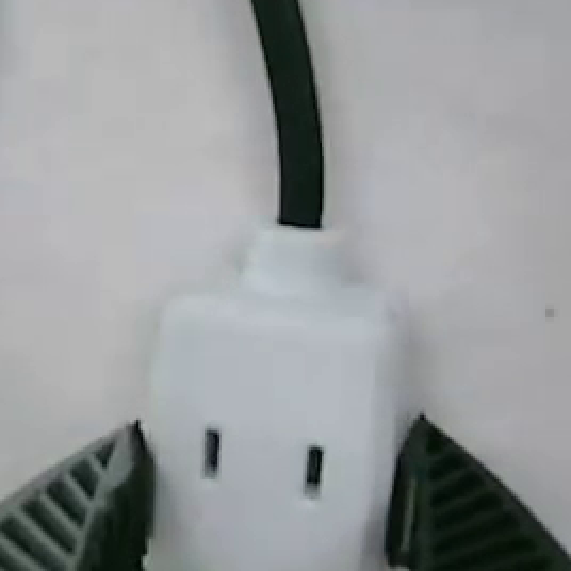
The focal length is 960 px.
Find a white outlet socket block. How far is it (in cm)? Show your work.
Position in the image: (273, 508)
Edge pixels: (141, 423), (391, 477)
Apparent span = sqrt((391 - 141)^2 + (477 - 423)^2) = 256 px
True span ≈ 2.9 cm
Depth = focal length * true span / apparent span = 960 * 2.9 / 256 = 10.9 cm
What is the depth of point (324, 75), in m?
0.109
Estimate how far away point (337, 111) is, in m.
0.110
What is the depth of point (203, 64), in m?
0.111
